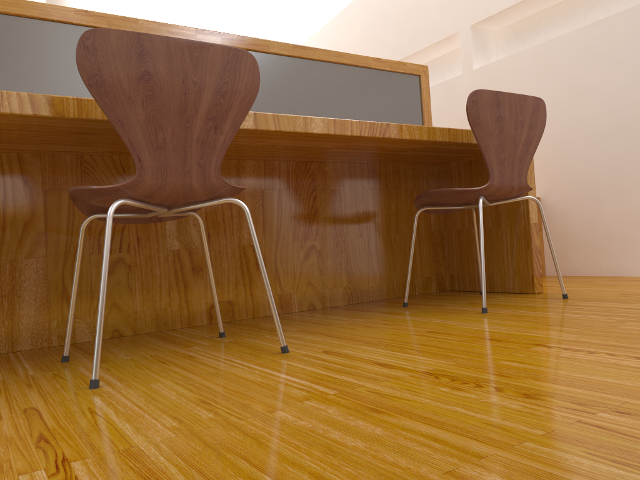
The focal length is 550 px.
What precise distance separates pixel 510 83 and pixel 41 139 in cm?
246

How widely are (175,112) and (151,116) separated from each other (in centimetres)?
5

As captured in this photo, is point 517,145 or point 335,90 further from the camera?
point 335,90

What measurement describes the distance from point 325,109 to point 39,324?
1.28m

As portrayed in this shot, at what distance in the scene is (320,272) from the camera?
6.91 ft

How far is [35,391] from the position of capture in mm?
1037

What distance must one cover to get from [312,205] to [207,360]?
3.25 ft

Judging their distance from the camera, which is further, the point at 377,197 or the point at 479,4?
the point at 479,4

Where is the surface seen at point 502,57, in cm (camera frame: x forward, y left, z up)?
(334, -110, 110)

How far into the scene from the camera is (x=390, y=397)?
0.83 metres

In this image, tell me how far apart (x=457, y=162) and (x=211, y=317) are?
1.24 metres

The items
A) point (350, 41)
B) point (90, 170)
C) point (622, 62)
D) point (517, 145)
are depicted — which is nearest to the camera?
point (90, 170)

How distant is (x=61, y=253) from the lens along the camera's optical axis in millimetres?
1621

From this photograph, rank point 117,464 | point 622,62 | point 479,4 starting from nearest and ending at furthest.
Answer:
point 117,464 < point 622,62 < point 479,4

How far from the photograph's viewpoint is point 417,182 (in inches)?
94.3

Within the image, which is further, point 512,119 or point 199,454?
point 512,119

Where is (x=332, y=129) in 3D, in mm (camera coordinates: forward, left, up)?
(1617, -37, 324)

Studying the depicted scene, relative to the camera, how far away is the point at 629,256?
100 inches

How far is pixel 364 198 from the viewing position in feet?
7.33

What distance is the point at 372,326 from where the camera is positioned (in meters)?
1.56

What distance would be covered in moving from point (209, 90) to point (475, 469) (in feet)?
3.03

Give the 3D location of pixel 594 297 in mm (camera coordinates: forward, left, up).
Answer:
(1857, -921, -194)

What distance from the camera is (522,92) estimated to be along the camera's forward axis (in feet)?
9.77
